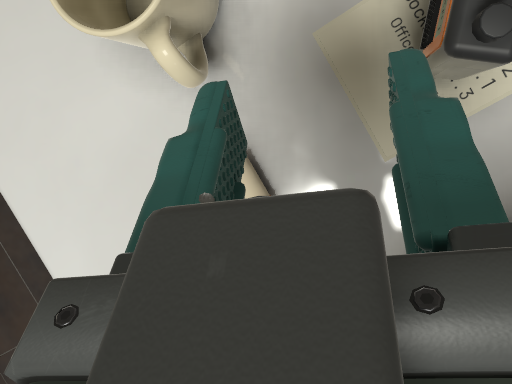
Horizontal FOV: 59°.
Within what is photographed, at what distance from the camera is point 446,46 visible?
199 millimetres

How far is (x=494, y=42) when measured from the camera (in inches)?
7.57

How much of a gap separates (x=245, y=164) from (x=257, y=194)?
0.077ft

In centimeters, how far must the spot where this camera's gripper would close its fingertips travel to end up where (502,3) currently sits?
9.3

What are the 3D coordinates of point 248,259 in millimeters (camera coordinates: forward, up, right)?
(51, -8, -1)

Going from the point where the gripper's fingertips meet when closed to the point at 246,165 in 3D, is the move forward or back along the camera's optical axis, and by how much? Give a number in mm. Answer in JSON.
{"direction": "forward", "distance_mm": 171}

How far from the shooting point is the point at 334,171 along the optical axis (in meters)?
0.331

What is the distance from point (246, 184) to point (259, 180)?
0.040 feet

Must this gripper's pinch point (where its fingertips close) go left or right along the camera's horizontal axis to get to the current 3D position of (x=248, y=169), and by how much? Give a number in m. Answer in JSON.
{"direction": "left", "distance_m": 0.024}

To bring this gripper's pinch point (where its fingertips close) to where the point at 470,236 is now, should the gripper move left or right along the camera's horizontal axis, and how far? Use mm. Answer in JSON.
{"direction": "right", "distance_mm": 20}

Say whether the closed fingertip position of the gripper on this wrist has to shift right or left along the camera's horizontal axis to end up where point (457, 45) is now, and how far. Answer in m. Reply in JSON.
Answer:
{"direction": "right", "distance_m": 0.069}

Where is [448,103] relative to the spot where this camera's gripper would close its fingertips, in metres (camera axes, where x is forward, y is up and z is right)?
(-0.042, -0.009, 0.029)

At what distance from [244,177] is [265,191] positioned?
0.77 inches

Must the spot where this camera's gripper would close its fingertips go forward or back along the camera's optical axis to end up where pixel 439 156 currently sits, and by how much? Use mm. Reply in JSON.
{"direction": "back", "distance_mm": 54}

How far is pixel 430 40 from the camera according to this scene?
233 millimetres

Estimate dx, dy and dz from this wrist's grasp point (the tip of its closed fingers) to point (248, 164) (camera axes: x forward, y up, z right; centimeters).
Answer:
(17.3, -1.1, -2.4)

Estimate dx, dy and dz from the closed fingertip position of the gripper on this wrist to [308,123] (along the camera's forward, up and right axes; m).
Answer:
(0.175, 0.019, 0.020)

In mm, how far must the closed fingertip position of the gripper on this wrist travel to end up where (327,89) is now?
177

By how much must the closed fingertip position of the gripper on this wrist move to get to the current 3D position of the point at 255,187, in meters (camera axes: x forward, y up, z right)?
(0.170, -0.028, -0.019)

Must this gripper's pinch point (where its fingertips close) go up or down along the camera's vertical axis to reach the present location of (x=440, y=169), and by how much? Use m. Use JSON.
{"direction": "down", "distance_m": 0.026}
